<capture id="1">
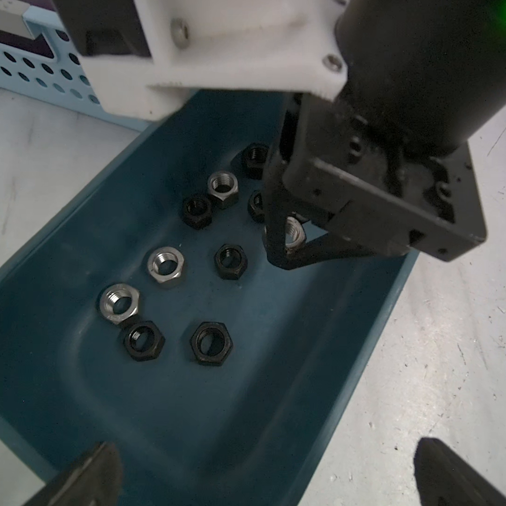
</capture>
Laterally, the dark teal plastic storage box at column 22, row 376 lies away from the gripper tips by 11.0 cm left.
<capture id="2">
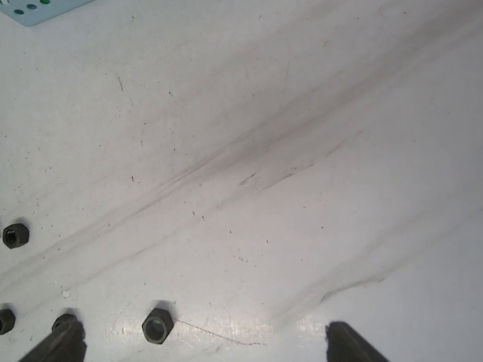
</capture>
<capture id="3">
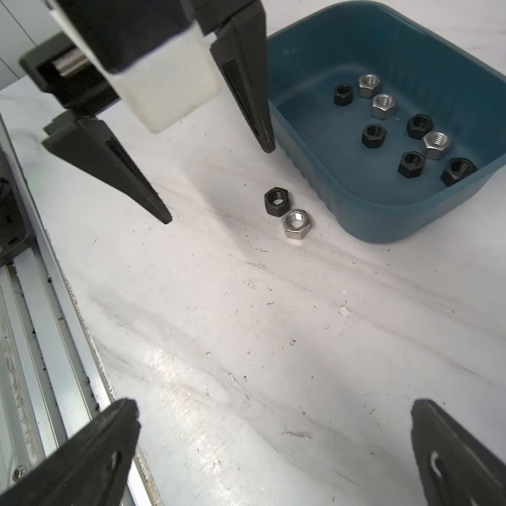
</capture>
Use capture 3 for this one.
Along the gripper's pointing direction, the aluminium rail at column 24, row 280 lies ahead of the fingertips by 19.0 cm.
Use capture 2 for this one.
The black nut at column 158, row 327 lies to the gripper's left.
